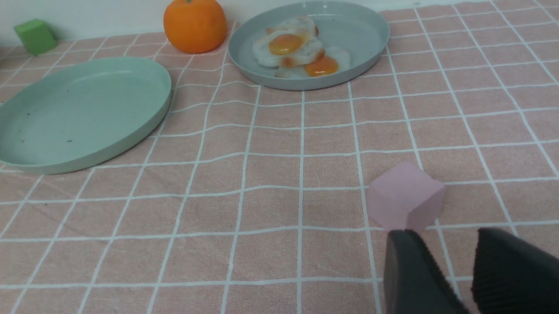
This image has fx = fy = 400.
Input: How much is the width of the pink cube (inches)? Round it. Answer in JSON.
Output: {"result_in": 2}
